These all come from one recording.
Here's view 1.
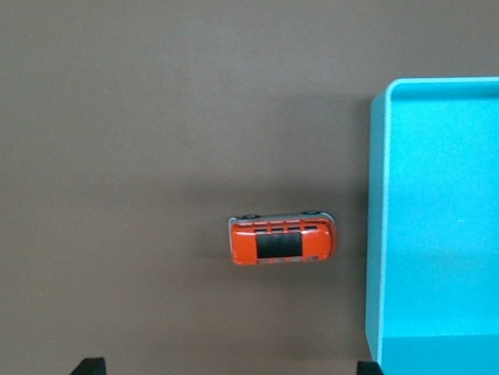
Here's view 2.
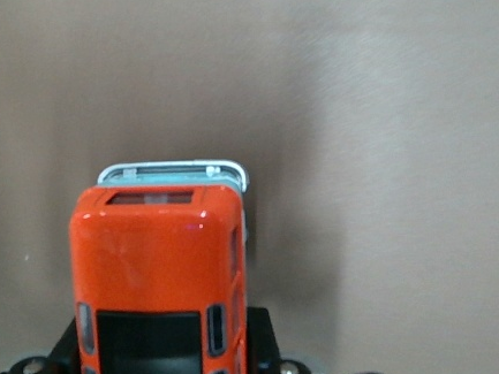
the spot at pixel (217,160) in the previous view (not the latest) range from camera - 50.3 centimeters.
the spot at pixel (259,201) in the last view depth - 17.0 centimeters.
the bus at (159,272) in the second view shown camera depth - 11.3 centimeters.
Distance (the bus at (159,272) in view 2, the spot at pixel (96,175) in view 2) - 7.2 centimeters.
